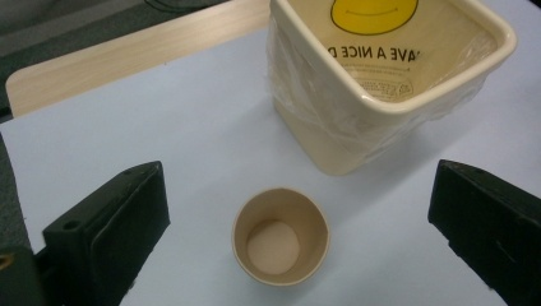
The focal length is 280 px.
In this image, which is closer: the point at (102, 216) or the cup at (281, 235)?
The point at (102, 216)
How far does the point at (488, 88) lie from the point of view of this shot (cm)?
39.0 centimetres
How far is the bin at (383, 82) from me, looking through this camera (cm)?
33.8 centimetres
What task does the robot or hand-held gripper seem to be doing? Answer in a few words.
Throwing away a paper cup
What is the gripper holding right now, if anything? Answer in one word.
Nothing
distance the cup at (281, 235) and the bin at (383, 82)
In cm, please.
22.0 centimetres
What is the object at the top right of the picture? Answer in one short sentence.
It is a cream-colored bin lined with a clear plastic bag.
